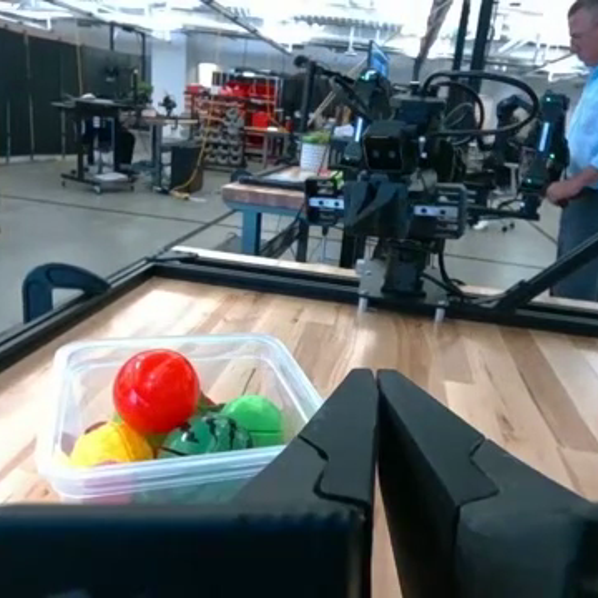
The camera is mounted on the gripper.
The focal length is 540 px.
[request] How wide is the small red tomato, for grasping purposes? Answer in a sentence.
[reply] Edge to edge, the small red tomato spans 5.1 centimeters.
